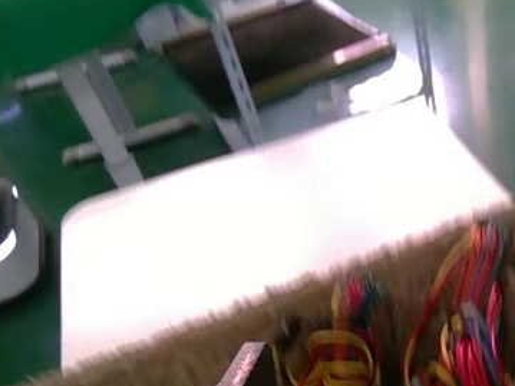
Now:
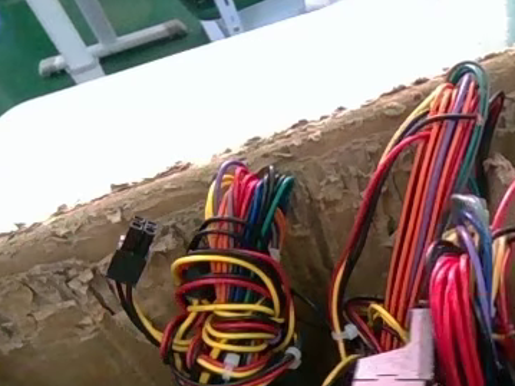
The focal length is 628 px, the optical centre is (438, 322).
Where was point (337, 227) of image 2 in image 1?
[403, 313]
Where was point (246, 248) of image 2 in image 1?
[355, 330]
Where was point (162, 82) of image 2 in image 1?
[208, 185]
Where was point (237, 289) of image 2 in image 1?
[348, 355]
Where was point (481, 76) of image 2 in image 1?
[500, 225]
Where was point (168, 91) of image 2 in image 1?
[213, 192]
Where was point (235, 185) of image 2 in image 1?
[351, 291]
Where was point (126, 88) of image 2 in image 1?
[177, 189]
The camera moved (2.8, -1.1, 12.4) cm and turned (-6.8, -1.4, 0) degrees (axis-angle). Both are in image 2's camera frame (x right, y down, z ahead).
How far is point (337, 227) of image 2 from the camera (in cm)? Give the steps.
Same point in image 1: (403, 313)
Lens distortion: small
Without the rotation = (403, 313) rotated by (6.8, 1.4, 0) degrees = (418, 238)
Disparity in x = 418 − 337 = 81 px
Pixels from centre = 418 − 438 = -20 px
Depth = (focal length × move right − pixels from centre × move ahead) ÷ disparity = (628 × 2.8 − (-20) × 12.4) ÷ 81 = (1758.4 − (-248)) ÷ 81 = 2006.4 ÷ 81 = 24.8 cm
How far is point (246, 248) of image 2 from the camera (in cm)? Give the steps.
Same point in image 1: (355, 330)
Lens distortion: small
Without the rotation = (355, 330) rotated by (6.8, 1.4, 0) degrees = (370, 255)
Disparity in x = 370 − 246 = 124 px
Pixels from centre = 370 − 438 = -68 px
Depth = (focal length × move right − pixels from centre × move ahead) ÷ disparity = (628 × 2.8 − (-68) × 12.4) ÷ 124 = (1758.4 − (-843.2)) ÷ 124 = 2601.6 ÷ 124 = 21.0 cm
